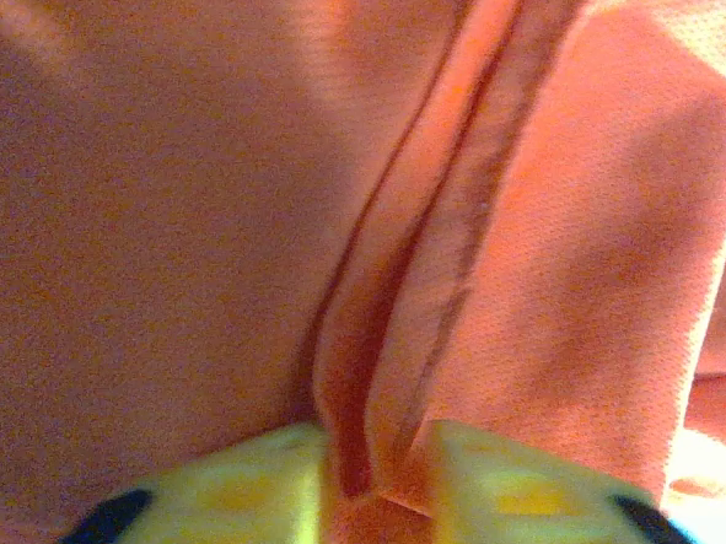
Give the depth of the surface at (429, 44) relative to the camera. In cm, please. 8.8 cm
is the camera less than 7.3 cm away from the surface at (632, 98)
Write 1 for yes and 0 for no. 0
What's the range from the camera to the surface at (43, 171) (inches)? 2.9 in
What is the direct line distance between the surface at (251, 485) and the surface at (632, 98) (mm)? 99 mm
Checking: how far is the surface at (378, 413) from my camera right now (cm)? 9.2 cm
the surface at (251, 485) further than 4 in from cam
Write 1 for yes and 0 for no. 0
